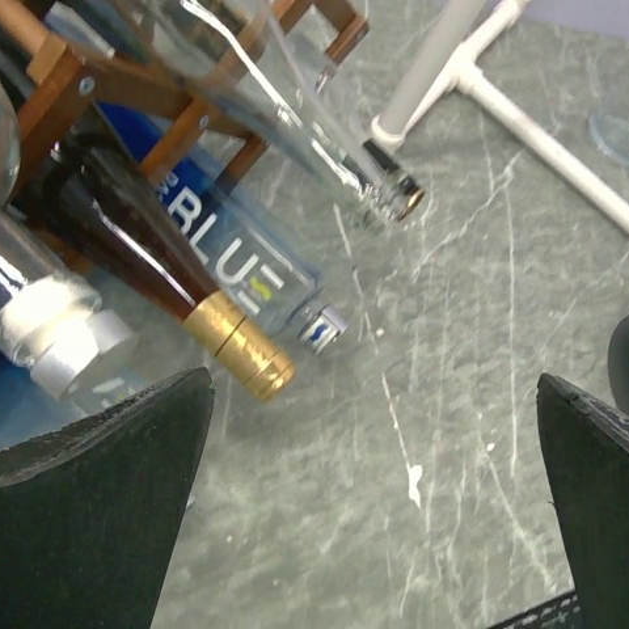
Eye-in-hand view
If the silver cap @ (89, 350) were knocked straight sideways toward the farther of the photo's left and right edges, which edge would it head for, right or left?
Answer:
right
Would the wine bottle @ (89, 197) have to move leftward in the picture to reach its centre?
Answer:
no
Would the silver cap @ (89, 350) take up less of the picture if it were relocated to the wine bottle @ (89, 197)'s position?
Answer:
yes
